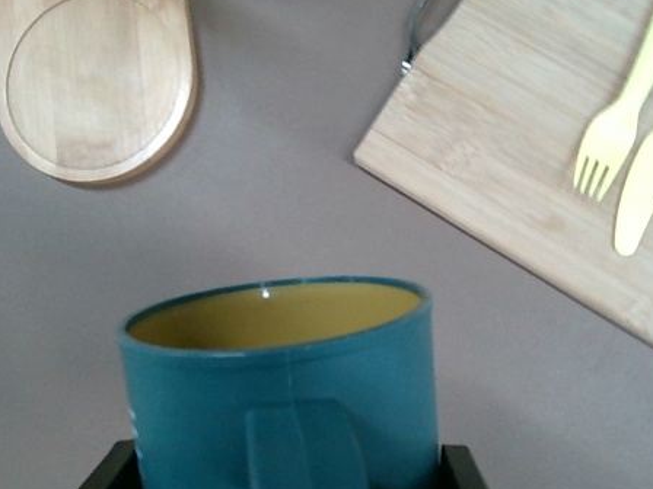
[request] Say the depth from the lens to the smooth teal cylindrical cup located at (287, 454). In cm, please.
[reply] approximately 10 cm
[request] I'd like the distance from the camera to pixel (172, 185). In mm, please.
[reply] approximately 368 mm
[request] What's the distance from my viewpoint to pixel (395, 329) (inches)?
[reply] approximately 5 in
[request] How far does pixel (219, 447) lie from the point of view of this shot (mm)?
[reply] approximately 108 mm
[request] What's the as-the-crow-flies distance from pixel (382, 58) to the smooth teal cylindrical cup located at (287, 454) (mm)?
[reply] approximately 309 mm
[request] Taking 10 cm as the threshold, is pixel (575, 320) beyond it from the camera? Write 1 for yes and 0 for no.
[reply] 1
